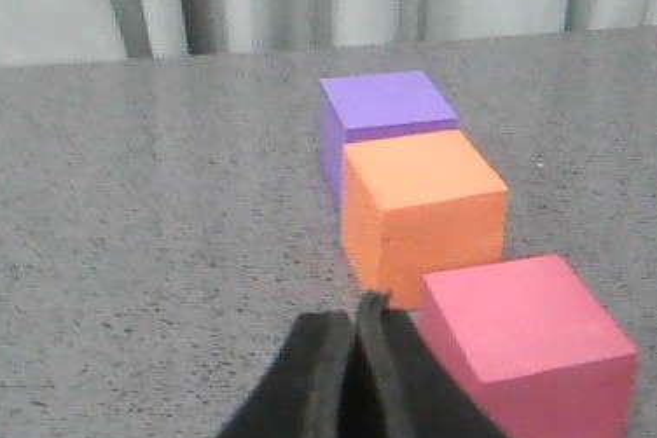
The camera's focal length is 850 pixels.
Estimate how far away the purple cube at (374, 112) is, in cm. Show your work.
Physical span ≈ 7.0 cm
Endpoints: (322, 147), (427, 78)
Span in the image = √((427 - 322)² + (147 - 78)²) = 126 px
Depth = focal length · physical span / span in the image = 850 · 7.0 / 126 = 47.2 cm
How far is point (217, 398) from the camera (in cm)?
35.3
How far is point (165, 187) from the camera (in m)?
0.491
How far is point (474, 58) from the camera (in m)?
0.651
